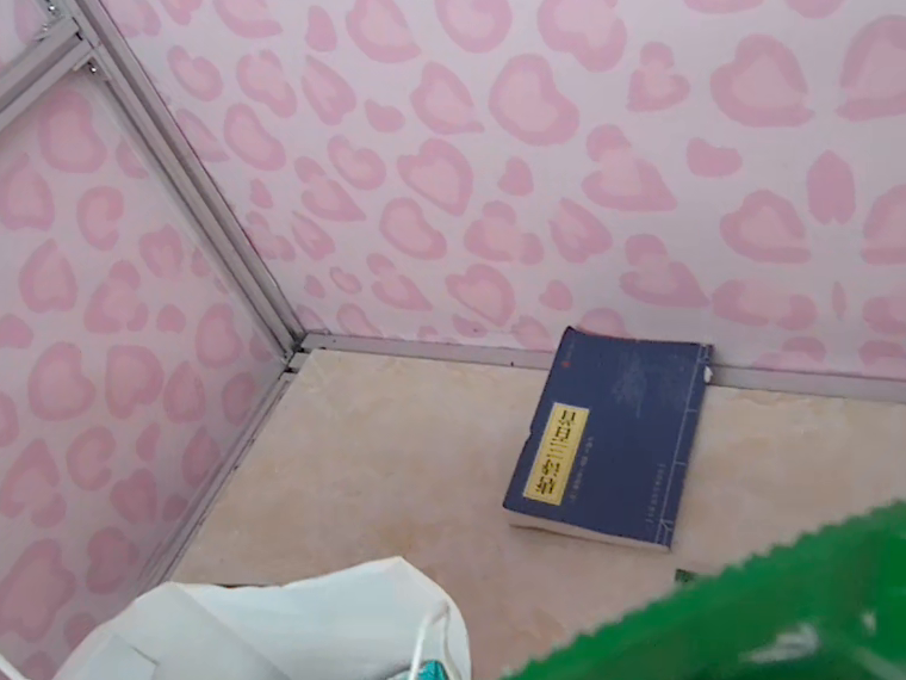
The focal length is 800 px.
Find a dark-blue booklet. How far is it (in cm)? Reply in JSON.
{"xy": [614, 446], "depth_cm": 64.8}
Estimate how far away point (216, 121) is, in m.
0.795
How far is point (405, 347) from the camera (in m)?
0.873
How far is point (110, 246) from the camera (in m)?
0.807
